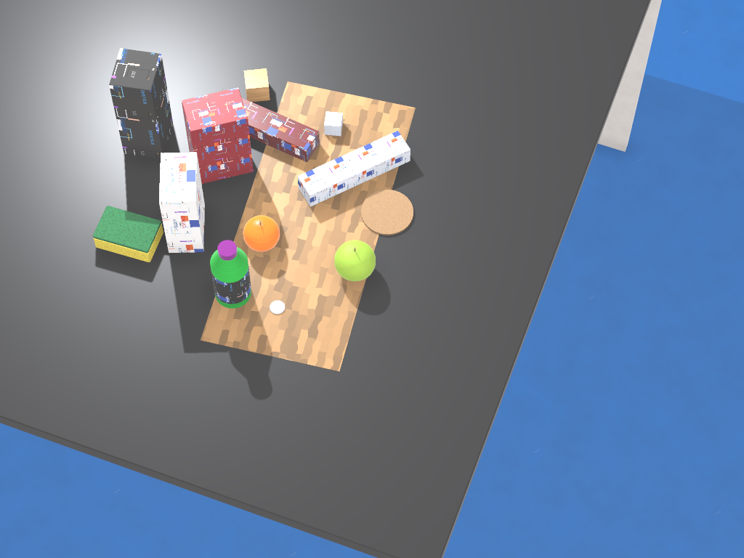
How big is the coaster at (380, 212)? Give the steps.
Real span ≈ 8.6 cm
Opposite edges: (361, 212), (413, 212)
Span in pixels = 413 - 361 = 52 px
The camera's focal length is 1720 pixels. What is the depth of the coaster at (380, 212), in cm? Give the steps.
Depth = focal length * real span / span in pixels = 1720 * 8.6 / 52 = 284.5 cm
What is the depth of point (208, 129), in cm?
278.8
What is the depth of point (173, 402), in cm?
271.5
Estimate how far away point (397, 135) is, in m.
2.92
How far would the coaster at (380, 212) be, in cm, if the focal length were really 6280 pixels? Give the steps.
Depth = focal length * real span / span in pixels = 6280 * 8.6 / 52 = 1038.6 cm
